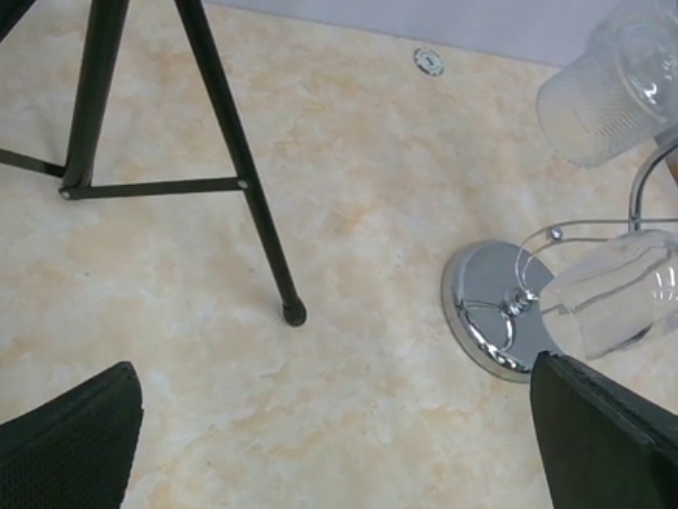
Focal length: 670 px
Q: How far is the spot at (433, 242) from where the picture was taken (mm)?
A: ~669 millimetres
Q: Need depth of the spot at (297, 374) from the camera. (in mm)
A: ~536 millimetres
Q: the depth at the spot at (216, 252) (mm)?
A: ~557 millimetres
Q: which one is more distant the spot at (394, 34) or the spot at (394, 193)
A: the spot at (394, 34)
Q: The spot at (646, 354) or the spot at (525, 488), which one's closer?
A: the spot at (525, 488)
